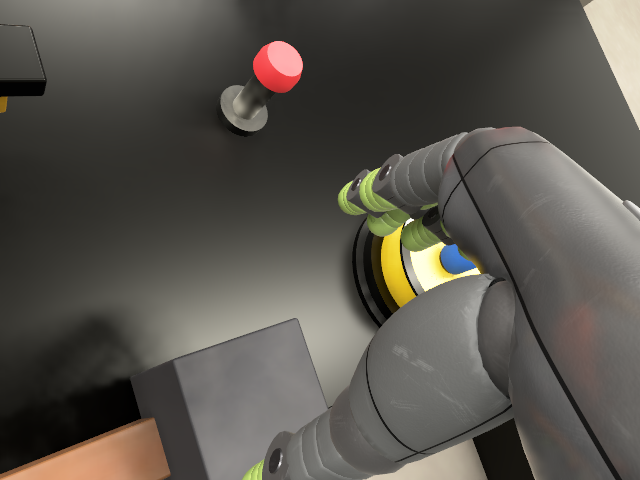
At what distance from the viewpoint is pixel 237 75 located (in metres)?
0.468

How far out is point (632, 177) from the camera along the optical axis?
83.8 cm

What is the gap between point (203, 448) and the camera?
260 millimetres

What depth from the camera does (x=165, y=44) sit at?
43.7cm

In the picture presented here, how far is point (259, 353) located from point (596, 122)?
0.759m

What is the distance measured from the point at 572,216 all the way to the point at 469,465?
1.682m

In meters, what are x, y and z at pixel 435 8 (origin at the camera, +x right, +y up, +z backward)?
(0.150, 0.301, -0.680)

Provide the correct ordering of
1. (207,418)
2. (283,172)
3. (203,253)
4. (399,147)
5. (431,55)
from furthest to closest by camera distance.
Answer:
(431,55) → (399,147) → (283,172) → (203,253) → (207,418)

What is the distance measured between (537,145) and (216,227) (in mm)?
317

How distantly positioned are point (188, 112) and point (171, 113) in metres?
0.015

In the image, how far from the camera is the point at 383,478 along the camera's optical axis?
140.3 cm

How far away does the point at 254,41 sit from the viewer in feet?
1.615

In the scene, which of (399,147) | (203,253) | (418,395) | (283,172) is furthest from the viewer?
(399,147)

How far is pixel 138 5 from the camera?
1.427 ft

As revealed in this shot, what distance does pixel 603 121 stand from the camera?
845 mm

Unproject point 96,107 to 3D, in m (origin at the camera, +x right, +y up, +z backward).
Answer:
(-0.166, 0.098, -0.387)

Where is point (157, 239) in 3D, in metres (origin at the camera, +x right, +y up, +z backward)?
(-0.118, 0.000, -0.381)

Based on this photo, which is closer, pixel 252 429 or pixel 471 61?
pixel 252 429

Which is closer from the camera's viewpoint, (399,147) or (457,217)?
(457,217)

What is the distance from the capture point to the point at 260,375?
289 mm

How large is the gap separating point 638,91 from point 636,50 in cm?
39.9

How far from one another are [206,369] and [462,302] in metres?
0.203

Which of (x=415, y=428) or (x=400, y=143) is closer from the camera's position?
(x=415, y=428)
